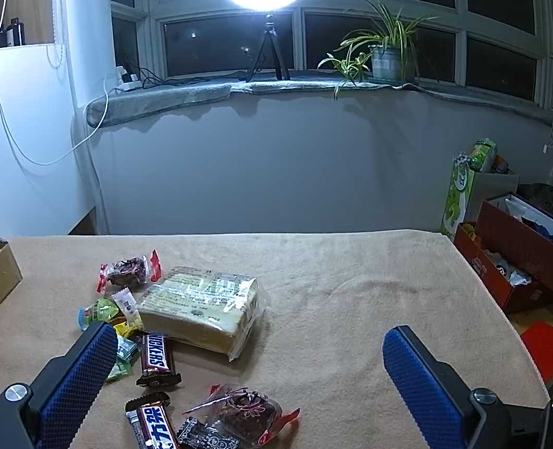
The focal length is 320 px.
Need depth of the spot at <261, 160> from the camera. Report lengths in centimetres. approximately 85cm
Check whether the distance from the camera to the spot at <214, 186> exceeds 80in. no
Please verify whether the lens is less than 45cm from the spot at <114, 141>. no
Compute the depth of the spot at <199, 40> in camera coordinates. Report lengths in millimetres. approximately 1368mm
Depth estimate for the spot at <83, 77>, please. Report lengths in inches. approximately 30in
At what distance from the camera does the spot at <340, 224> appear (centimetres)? approximately 95cm
